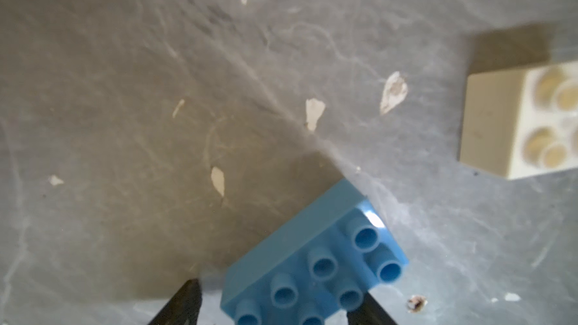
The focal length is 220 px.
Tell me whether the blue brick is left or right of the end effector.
right

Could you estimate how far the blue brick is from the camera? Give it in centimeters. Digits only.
8

